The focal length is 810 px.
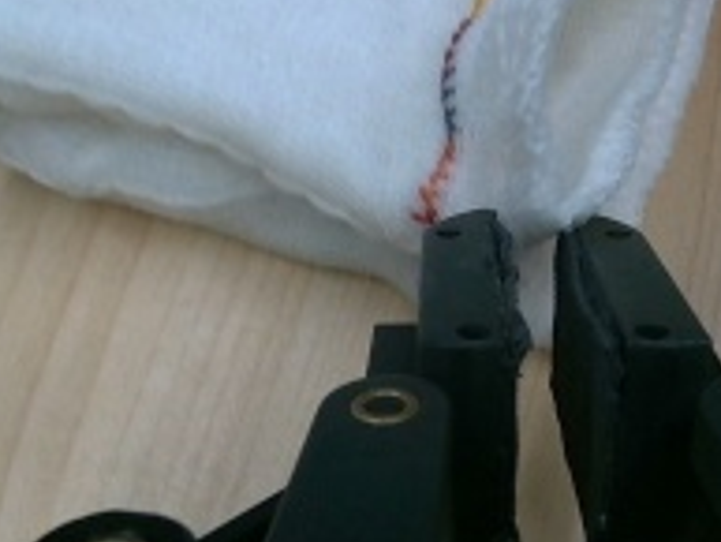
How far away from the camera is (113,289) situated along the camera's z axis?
14.9cm

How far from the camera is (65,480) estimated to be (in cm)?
13.5

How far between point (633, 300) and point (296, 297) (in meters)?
0.070

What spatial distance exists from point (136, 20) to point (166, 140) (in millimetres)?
18

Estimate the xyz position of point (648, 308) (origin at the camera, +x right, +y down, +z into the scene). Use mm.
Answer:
(30, 4, 81)

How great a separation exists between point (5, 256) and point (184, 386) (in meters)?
0.045

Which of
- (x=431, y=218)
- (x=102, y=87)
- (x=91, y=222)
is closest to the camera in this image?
(x=431, y=218)

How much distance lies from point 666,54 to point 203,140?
0.232 ft

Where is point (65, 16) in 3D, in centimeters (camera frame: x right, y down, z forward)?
(-4.4, -3.8, 13.1)

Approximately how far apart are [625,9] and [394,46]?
0.116 feet

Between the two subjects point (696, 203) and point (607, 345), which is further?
point (696, 203)

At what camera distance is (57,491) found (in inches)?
5.30

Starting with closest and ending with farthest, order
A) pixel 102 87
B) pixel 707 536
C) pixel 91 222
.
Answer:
1. pixel 707 536
2. pixel 102 87
3. pixel 91 222

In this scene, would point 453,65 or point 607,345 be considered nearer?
point 607,345

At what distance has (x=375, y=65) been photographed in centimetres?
12.6

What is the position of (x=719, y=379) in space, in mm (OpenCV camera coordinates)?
(35, 11, 75)

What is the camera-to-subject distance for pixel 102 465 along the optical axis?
13.5 centimetres

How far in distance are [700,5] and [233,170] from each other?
80 mm

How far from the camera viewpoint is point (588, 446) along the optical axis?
0.086 metres

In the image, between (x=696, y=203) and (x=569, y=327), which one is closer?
(x=569, y=327)

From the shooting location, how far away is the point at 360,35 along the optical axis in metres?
0.128

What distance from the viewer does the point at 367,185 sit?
12.0cm

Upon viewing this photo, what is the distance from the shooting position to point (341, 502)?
0.063 metres
